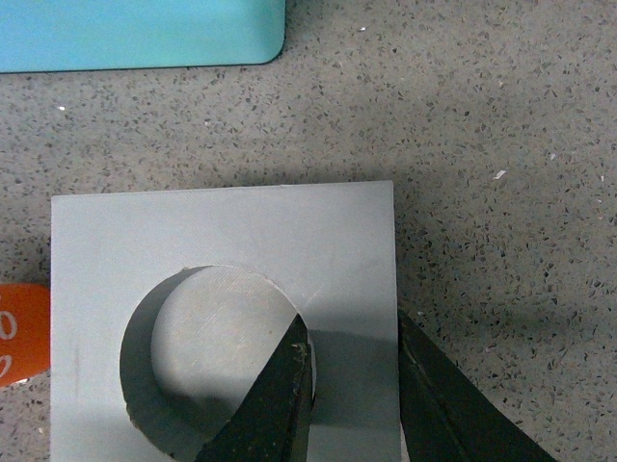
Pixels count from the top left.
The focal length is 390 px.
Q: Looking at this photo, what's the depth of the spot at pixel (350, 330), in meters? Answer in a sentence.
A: Looking through the camera, the spot at pixel (350, 330) is about 0.086 meters away.
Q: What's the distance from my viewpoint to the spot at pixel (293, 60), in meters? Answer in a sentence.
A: The spot at pixel (293, 60) is at a depth of 0.186 meters.
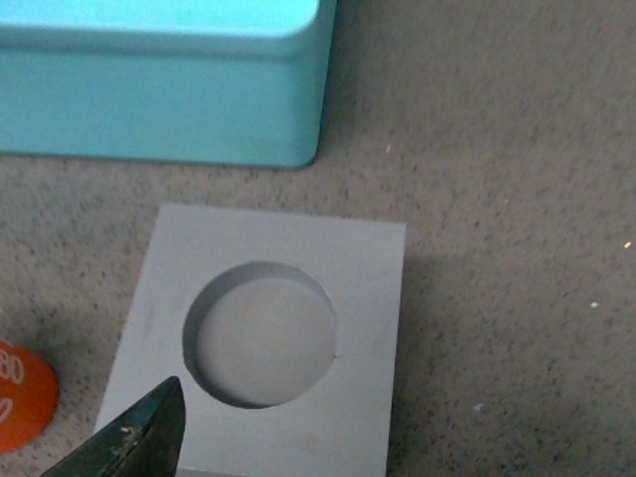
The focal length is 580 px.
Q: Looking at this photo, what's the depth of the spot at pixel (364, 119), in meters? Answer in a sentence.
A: Looking through the camera, the spot at pixel (364, 119) is about 0.323 meters away.
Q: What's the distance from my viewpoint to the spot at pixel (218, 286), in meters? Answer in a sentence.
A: The spot at pixel (218, 286) is at a depth of 0.197 meters.
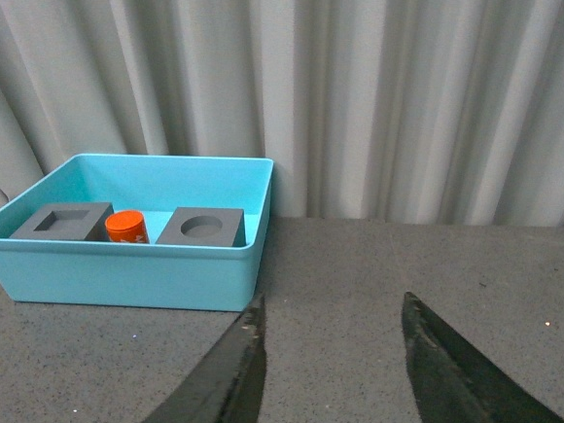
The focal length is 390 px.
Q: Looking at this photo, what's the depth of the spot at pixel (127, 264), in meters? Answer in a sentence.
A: Looking through the camera, the spot at pixel (127, 264) is about 0.423 meters away.
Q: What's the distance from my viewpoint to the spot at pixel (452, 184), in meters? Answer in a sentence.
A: The spot at pixel (452, 184) is at a depth of 0.623 meters.
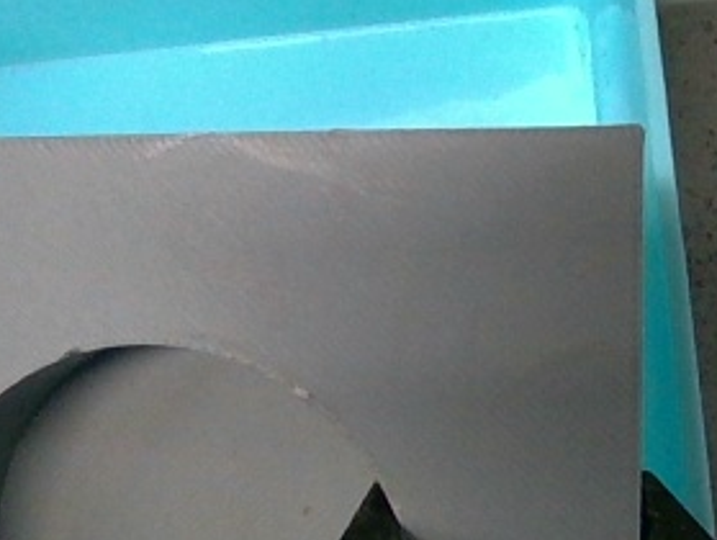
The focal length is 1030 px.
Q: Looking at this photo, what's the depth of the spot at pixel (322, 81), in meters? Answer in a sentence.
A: Looking through the camera, the spot at pixel (322, 81) is about 0.343 meters away.
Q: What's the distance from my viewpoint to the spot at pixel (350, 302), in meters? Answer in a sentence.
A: The spot at pixel (350, 302) is at a depth of 0.087 meters.
